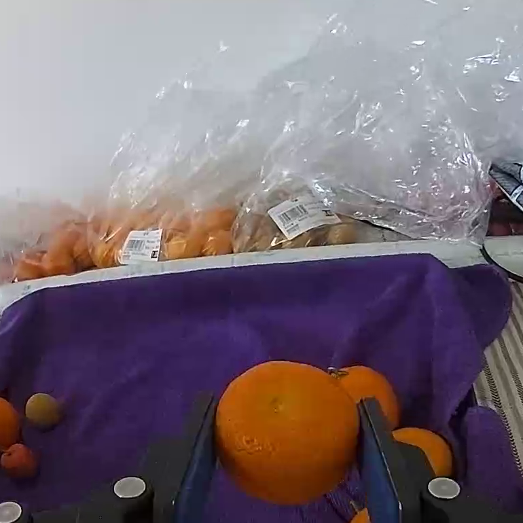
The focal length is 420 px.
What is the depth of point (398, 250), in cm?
28.4
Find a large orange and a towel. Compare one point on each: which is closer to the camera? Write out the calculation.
Large orange: at (284, 420), depth ≈ 10.1 cm
Towel: at (129, 350), depth ≈ 28.6 cm
Compare the depths: 10.1 < 28.6
Answer: large orange
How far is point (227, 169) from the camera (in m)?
0.390
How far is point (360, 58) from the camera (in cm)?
29.4
